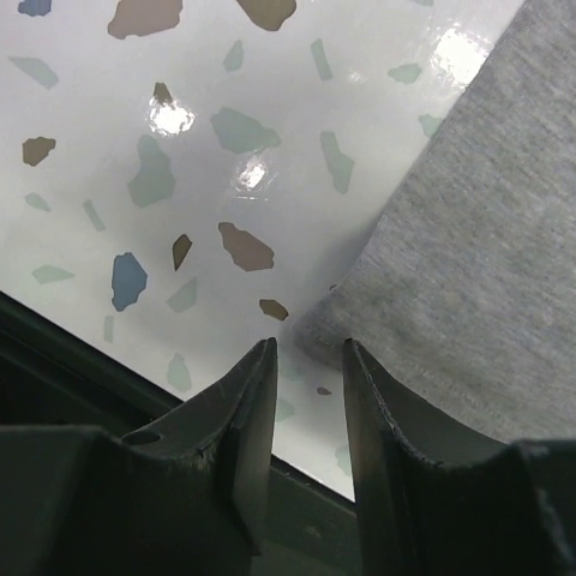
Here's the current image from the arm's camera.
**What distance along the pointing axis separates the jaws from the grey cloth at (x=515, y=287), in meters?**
0.016 m

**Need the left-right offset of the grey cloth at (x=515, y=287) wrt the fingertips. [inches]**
2.6 in right

